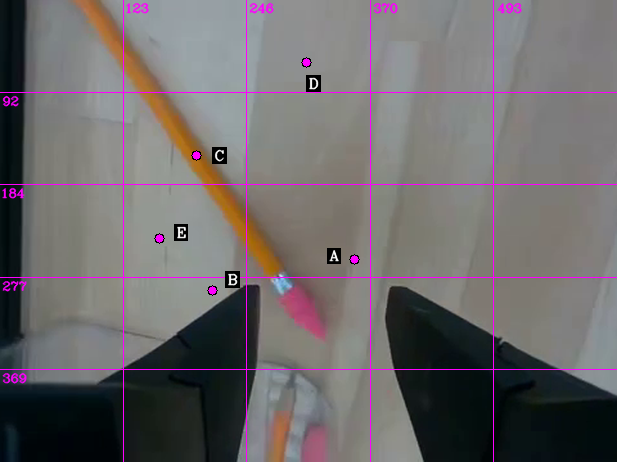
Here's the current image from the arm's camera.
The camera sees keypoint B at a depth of 0.175 meters.
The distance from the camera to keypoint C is 0.164 meters.
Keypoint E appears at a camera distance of 0.173 meters.
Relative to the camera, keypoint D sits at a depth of 0.157 meters.
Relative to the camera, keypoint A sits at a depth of 0.168 meters.
